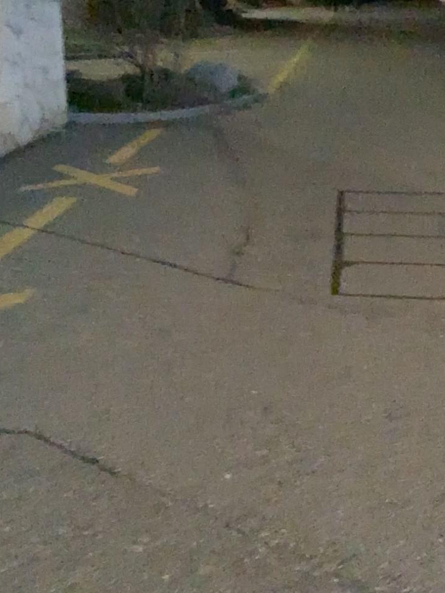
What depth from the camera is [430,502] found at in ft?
8.83

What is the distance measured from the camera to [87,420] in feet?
10.4

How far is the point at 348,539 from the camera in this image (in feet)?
8.29

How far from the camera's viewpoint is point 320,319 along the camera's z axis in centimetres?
404

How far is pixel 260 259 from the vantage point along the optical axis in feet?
15.8

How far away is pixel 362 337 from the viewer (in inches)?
152

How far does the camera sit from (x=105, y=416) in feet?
10.5

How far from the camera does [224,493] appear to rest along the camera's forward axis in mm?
2741

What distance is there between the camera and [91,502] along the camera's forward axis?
8.83ft
